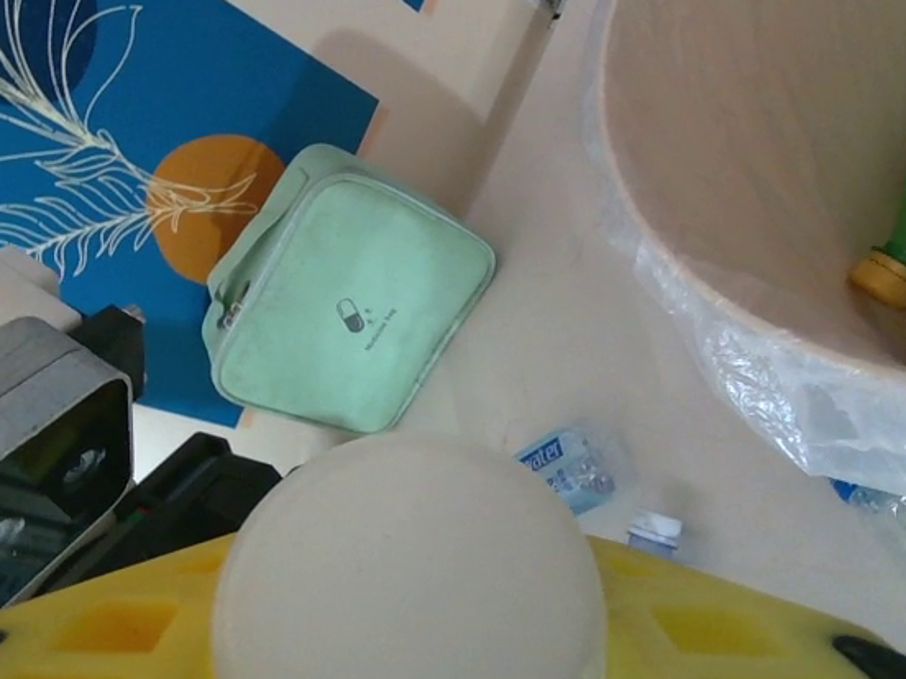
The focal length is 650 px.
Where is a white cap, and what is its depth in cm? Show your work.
Position in the image: (409, 583)
Endpoints: (220, 581), (598, 581)
Apparent size = 598 − 220 = 378 px
Physical size ≈ 3.7 cm
Depth = focal length × physical size ÷ apparent size = 650 × 3.7 ÷ 378 = 6.4 cm
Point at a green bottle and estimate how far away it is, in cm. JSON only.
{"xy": [895, 274], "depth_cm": 30.0}
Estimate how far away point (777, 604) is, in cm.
7.0
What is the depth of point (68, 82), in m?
0.571
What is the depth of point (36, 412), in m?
0.113
